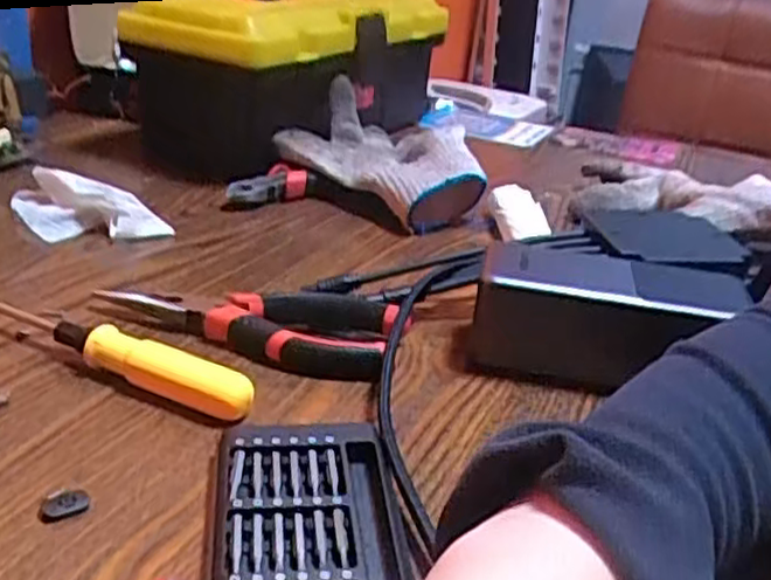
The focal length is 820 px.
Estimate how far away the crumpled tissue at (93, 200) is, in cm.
53.9
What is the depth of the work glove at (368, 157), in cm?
64.1
